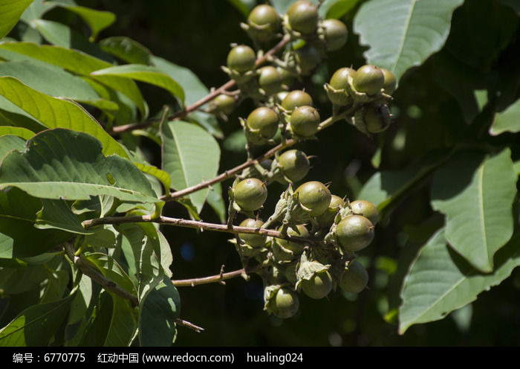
Prompt: check: width of the green fruit at (354, 233) < 40 millimeters? Reply YES or NO.
Response: YES.

Prompt: open gripper how much for the cluster of green fruit at (304, 242)? Roughly is fine. Reply in plain English.
Response: The breadth of the cluster of green fruit at (304, 242) is about 73 millimeters.

Prompt: how wide would u say the brown branch at (204, 98) is
Roughly is fine. Reply in plain English.
Response: The brown branch at (204, 98) has a width of 4 millimeters.

